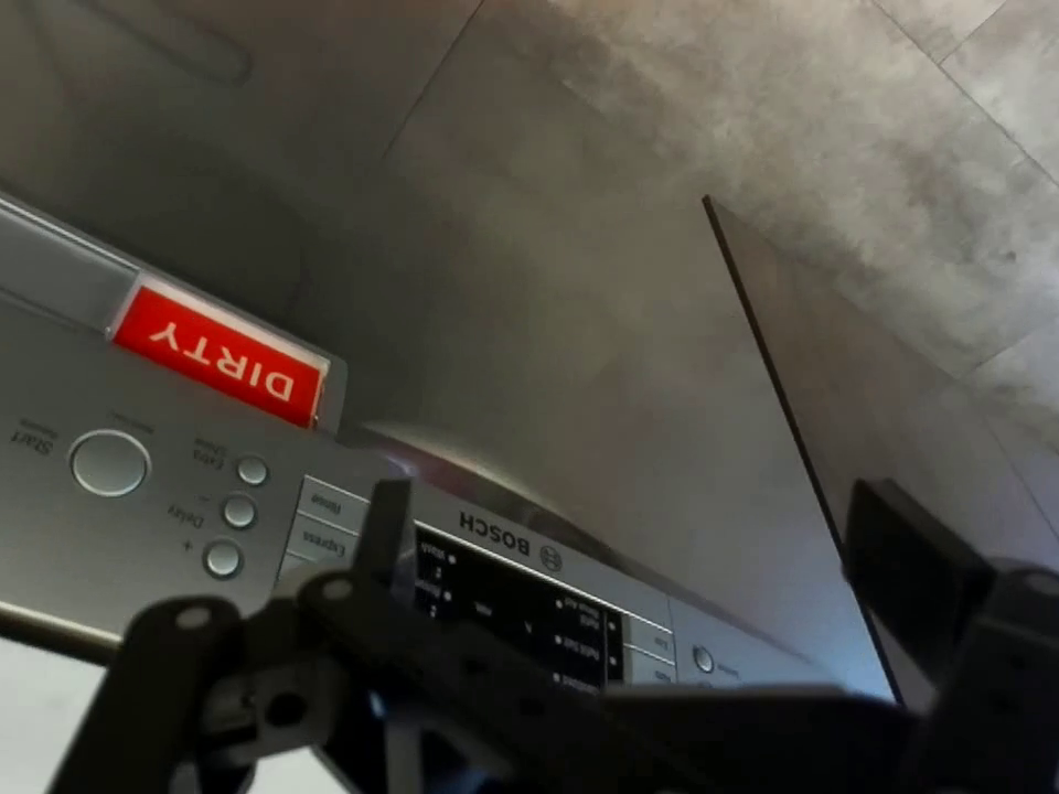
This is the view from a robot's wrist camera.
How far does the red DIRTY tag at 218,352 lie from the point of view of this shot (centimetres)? About 30.8 cm
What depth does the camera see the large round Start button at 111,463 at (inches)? About 9.8 in
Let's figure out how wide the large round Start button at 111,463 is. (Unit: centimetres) About 2.2 cm
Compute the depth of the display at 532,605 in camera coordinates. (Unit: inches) About 12.4 in
